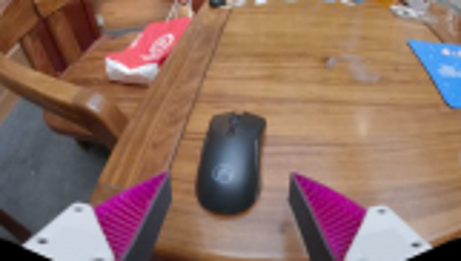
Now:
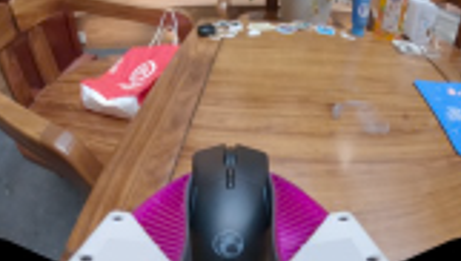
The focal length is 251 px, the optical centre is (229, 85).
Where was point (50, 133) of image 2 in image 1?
[81, 96]
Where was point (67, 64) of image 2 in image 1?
[87, 45]
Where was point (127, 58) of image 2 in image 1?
[146, 33]
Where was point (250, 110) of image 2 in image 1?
[255, 64]
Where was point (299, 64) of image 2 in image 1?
[300, 26]
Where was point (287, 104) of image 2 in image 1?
[287, 58]
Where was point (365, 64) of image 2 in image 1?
[361, 26]
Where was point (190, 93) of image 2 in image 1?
[204, 53]
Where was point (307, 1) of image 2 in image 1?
out of view
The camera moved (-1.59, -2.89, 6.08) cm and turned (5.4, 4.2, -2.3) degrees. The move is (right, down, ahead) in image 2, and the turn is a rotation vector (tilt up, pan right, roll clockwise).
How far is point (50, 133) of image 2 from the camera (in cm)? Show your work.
Same point in image 1: (81, 96)
Lens distortion: too large to triangulate
Depth by eye ≈ 30.2 cm
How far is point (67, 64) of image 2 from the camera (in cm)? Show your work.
Same point in image 1: (87, 45)
Lens distortion: too large to triangulate
Depth by eye ≈ 142.1 cm
